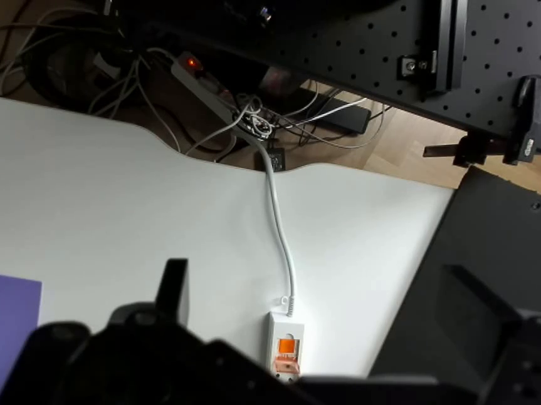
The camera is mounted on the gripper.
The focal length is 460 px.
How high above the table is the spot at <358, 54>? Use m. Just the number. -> 0.082
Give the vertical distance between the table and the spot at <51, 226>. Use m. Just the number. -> 0.000
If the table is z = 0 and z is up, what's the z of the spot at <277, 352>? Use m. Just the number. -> 0.043
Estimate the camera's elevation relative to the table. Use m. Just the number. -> 0.649
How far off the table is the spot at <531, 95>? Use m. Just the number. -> 0.081
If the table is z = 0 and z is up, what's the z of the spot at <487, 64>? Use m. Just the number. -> 0.071
